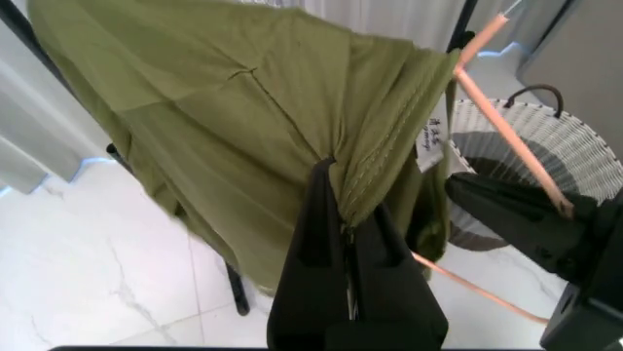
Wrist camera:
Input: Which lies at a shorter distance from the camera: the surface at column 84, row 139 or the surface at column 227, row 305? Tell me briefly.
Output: The surface at column 227, row 305, I think.
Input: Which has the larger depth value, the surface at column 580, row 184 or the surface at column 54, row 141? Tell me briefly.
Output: Farther: the surface at column 54, row 141
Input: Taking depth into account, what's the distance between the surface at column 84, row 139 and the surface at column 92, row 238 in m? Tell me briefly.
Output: I'd say 0.42 m.
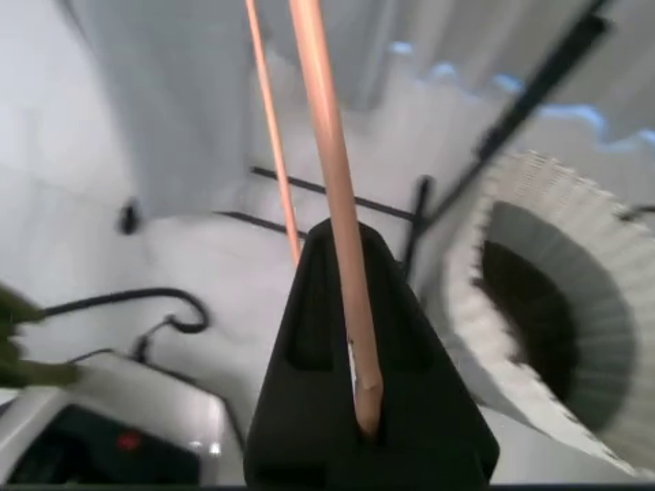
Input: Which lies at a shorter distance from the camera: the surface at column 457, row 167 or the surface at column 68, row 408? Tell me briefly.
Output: The surface at column 68, row 408, I think.
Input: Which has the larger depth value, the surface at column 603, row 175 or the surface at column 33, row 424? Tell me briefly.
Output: Farther: the surface at column 603, row 175
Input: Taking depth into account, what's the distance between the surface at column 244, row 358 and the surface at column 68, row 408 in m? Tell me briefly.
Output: I'd say 0.40 m.
